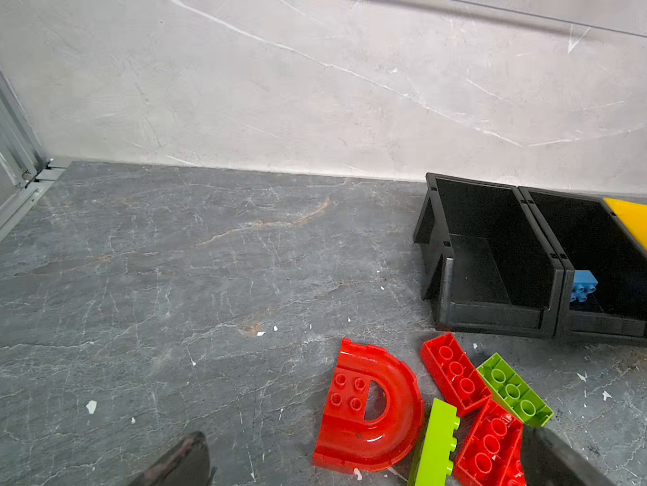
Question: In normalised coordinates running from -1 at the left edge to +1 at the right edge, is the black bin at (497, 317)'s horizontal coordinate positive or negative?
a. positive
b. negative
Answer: a.

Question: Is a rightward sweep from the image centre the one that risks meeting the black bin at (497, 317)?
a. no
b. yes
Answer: b.

